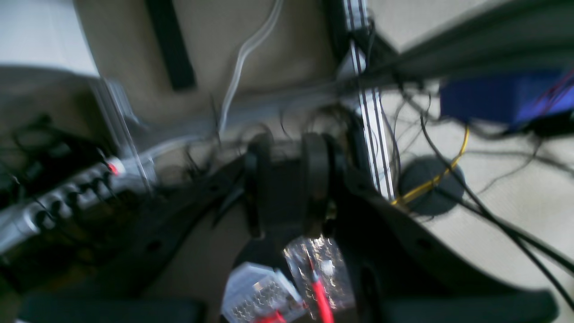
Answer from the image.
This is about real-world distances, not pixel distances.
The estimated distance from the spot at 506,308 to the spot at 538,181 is 115.9 cm.
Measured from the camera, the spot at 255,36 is 36.2 cm away.
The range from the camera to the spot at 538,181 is 84.6 cm.
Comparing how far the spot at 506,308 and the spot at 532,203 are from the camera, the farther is the spot at 532,203.
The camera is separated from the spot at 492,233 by 90.1 cm.
